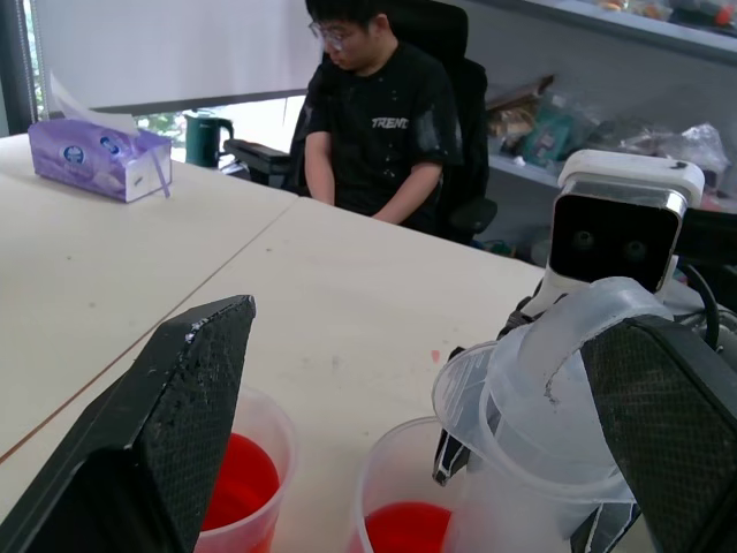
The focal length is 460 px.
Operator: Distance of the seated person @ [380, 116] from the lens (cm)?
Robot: roughly 111.0 centimetres
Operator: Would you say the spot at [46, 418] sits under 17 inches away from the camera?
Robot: yes
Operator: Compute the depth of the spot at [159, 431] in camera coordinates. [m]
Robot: roughly 0.060 metres
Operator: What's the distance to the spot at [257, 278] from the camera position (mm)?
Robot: roughly 455 millimetres
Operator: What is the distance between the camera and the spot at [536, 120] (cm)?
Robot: roughly 139.8 centimetres
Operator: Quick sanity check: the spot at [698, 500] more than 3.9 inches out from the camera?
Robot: no
